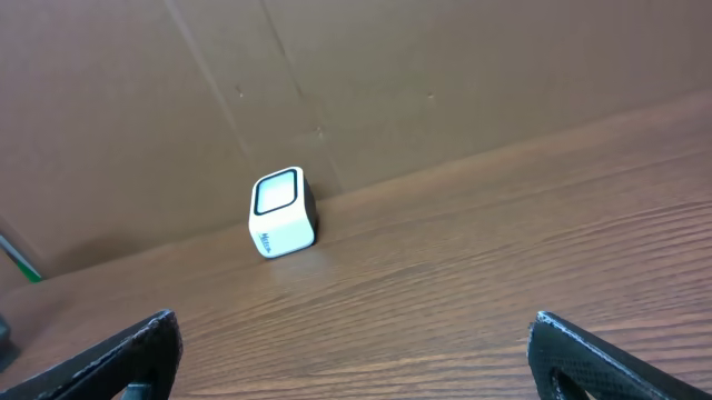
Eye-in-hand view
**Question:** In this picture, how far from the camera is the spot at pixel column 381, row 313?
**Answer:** 35.9 cm.

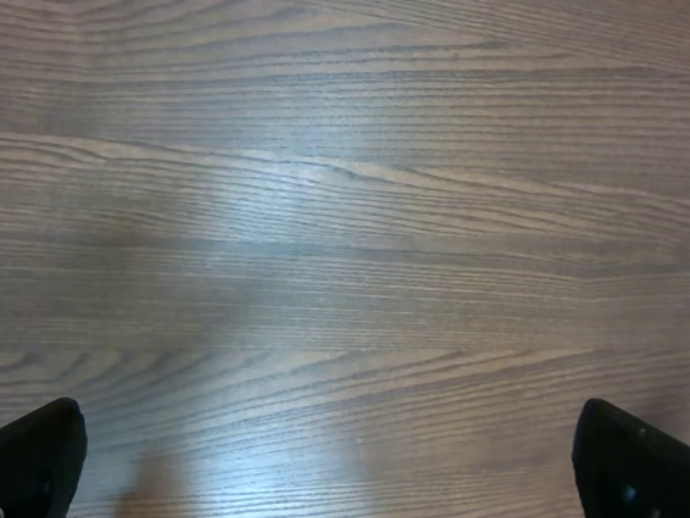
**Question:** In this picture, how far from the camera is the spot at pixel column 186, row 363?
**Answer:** 36.9 cm.

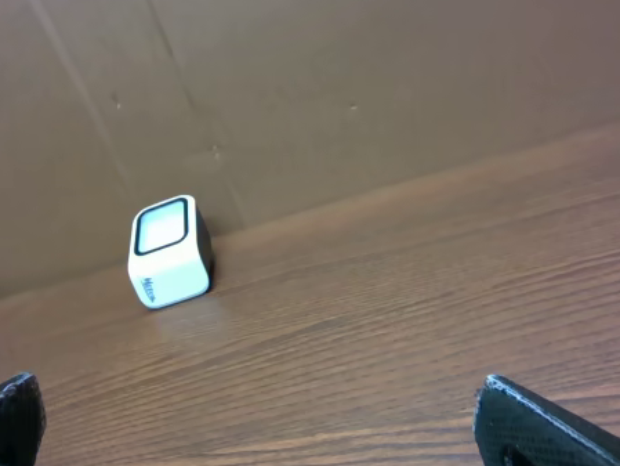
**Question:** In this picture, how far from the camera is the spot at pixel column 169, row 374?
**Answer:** 40.9 cm.

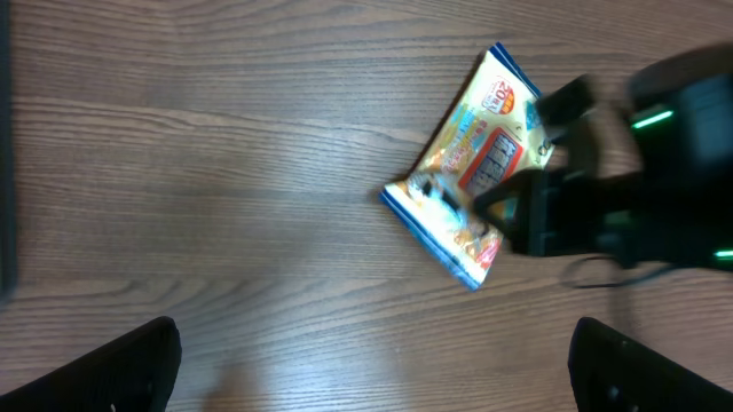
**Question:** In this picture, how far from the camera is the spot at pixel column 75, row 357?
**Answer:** 34.2 cm.

